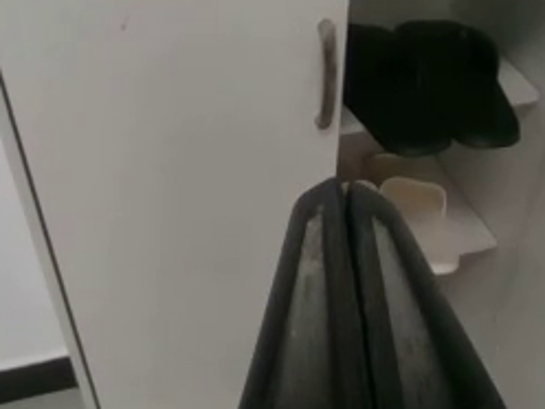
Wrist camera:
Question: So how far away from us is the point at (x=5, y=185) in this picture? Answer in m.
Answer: 0.79

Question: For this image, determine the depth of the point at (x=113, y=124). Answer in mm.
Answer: 466

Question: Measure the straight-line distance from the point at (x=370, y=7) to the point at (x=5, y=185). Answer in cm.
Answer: 44

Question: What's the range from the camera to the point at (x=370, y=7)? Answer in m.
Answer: 0.78

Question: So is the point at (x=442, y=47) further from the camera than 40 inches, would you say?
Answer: No.

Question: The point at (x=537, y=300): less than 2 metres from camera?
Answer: Yes.

